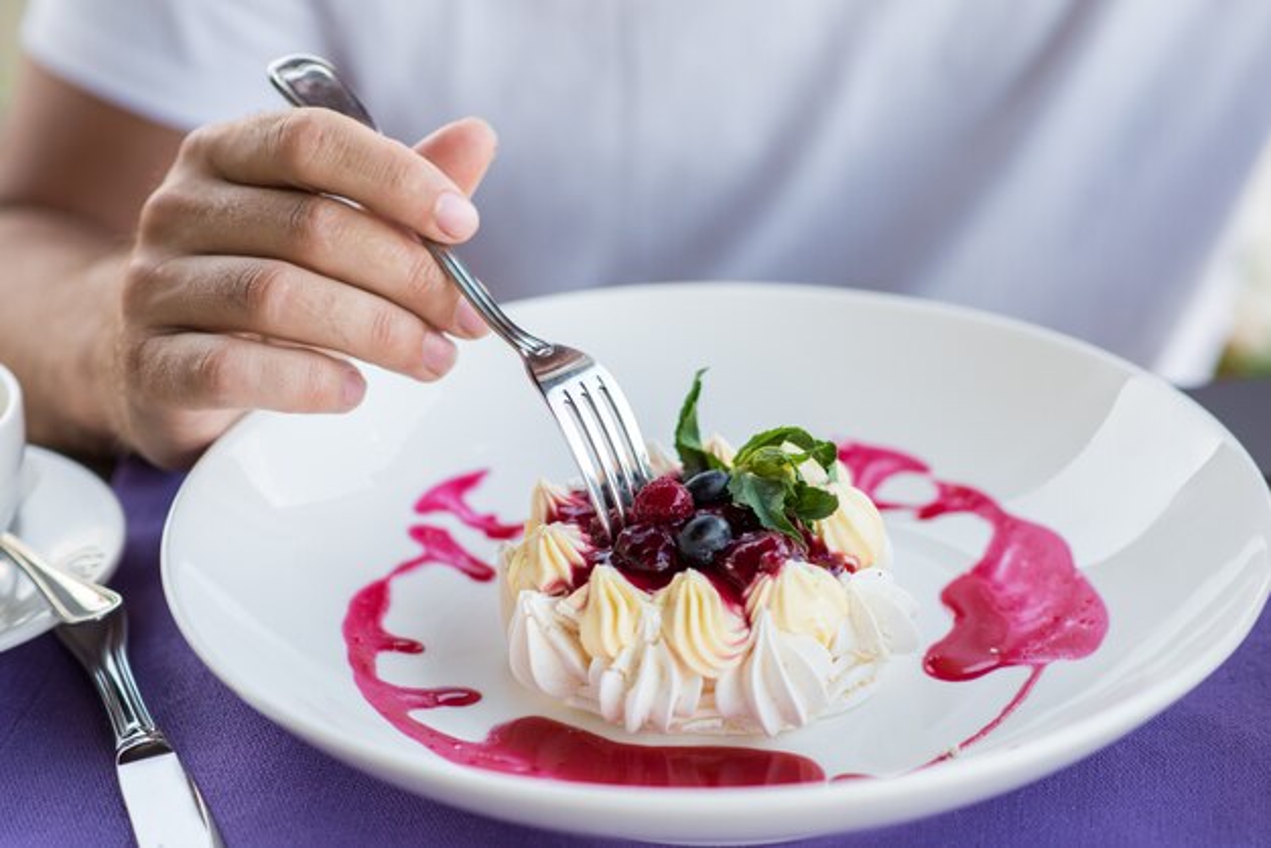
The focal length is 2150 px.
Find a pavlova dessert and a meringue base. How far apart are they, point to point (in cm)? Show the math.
Pavlova dessert: pixel (711, 591), depth ≈ 54.9 cm
Meringue base: pixel (729, 688), depth ≈ 53.9 cm
Offset across the image ≈ 2.4 cm
Depth offset = 54.9 − 53.9 = 1.0 cm
Distance = √(offset across the image² + depth offset²) = √(2.4² + 1.0²) = 2.6 cm
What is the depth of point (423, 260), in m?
0.607
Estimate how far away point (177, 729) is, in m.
0.556
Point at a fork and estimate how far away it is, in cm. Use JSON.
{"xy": [543, 360], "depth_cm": 60.9}
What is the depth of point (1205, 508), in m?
0.583
